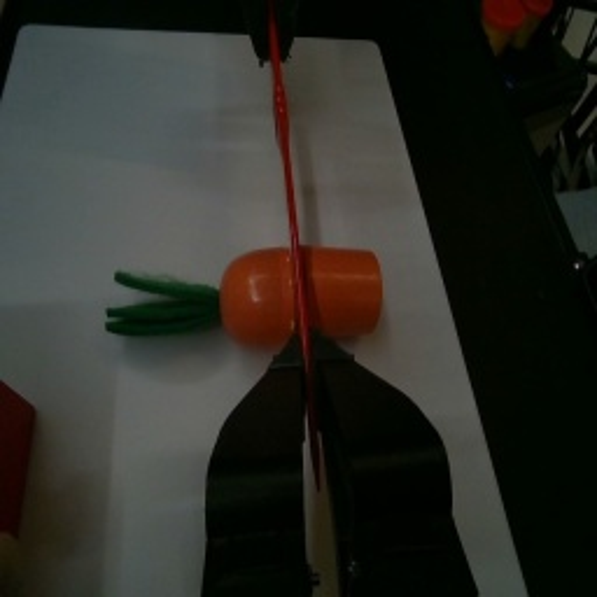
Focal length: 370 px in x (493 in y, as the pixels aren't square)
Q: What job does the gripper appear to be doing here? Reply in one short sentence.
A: It seems to be slicing a toy vegetable with a red blade.
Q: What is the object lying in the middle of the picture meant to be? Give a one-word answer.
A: Carrot
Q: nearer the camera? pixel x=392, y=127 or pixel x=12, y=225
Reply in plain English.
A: Comparing pixel x=392, y=127 with pixel x=12, y=225, the nearer to the camera is pixel x=12, y=225.
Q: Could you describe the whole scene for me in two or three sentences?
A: A dark gripper holds a thin red blade over an orange toy carrot with green stalks, which lies on a white board. The board rests on a dark surface, and part of a red object shows at the left edge. The lighting is dim, with some orange items and clutter in the upper right background.
